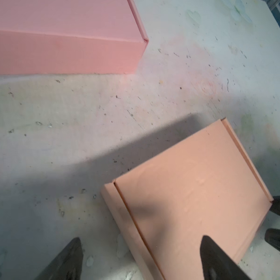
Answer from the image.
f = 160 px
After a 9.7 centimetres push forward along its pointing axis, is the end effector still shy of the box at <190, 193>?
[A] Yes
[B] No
B
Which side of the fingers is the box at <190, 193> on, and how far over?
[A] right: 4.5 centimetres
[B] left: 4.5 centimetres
A
